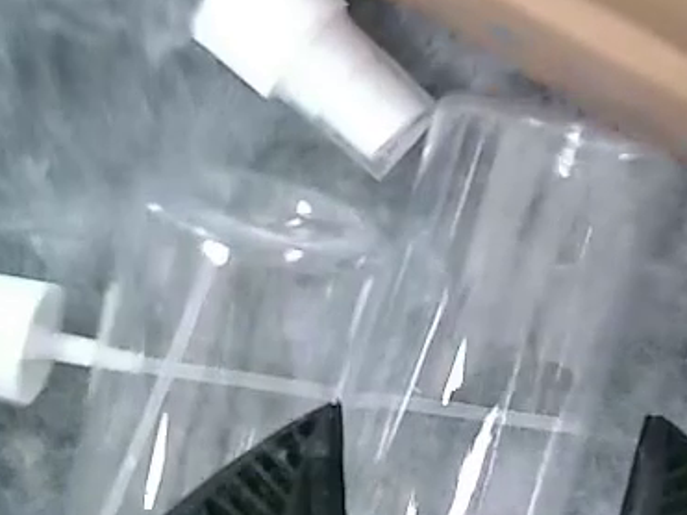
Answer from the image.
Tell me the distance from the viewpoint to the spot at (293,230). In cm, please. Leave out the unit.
16.9
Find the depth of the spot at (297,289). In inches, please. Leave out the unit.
6.7
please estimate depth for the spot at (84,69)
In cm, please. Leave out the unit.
17.2
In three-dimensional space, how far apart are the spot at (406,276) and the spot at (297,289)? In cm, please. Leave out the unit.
2.2
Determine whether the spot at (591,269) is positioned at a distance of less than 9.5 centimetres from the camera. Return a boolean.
False
